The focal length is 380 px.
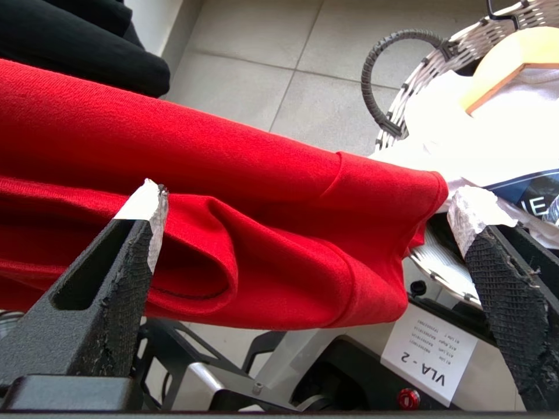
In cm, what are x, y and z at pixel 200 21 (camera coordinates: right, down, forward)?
(-32.2, -75.8, 151.6)

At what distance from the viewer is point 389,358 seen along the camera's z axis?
54.7 centimetres

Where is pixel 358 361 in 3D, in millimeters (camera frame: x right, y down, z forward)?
(121, 232, 577)

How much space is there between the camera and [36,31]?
41.6 cm

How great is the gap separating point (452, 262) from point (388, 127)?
0.654 ft

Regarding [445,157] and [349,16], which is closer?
[445,157]

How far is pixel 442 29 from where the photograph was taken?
33.40 inches

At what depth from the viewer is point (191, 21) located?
1.513 meters

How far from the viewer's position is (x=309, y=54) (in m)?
1.106

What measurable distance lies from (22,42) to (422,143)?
0.480m

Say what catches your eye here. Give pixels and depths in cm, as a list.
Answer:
- tiled floor [266, 70]: 121.3 cm

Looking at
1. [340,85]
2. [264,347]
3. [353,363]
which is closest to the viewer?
[353,363]

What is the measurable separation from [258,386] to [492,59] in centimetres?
47.5

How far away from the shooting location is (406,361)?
53.0cm

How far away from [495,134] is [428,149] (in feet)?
0.241

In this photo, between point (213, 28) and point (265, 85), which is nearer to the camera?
point (265, 85)

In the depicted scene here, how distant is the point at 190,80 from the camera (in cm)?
147.5

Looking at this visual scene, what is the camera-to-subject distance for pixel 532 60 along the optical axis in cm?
41.0
